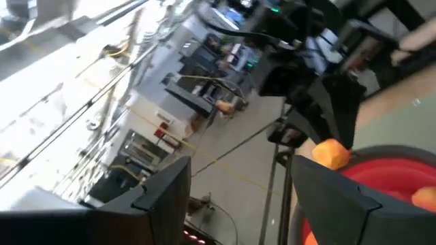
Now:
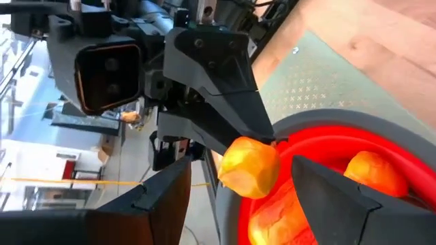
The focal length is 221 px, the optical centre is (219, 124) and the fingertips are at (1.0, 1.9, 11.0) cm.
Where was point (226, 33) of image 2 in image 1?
[353, 83]
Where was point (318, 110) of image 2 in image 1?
[404, 146]
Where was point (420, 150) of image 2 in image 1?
out of view
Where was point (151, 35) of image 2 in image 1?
[309, 67]
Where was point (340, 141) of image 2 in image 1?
[416, 173]
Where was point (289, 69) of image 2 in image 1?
[401, 116]
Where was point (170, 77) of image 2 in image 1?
[310, 94]
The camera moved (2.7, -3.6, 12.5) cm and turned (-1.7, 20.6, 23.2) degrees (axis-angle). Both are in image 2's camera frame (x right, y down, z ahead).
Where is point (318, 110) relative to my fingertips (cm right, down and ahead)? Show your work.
Match in image 1: (404, 146)
Lens distortion: small, but the point shifts too little to triangulate reliably
Depth by eye ≈ 17.0 cm
Right of the camera = (x - centre x) × depth / focal length = (318 - 219) × 17.0 / 221 = 7.6 cm
Down from the camera = (y - centre y) × depth / focal length = (110 - 124) × 17.0 / 221 = -1.1 cm
From the fingertips = (right, down, depth) - fingertips = (7.6, -1.1, 17.0) - (1.0, 1.9, 11.0) = (6.6, -3.0, 6.0) cm
Between the fingers? no
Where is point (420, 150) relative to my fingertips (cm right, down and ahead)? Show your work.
Match in image 1: out of view, so can't triangulate
Depth by eye ≈ 11.9 cm
Right of the camera ≈ 11.0 cm
Down from the camera ≈ 1.4 cm
From the fingertips = (right, down, depth) - fingertips = (11.0, 1.4, 11.9) - (1.0, 1.9, 11.0) = (10.0, -0.5, 0.9) cm
Between the fingers? no
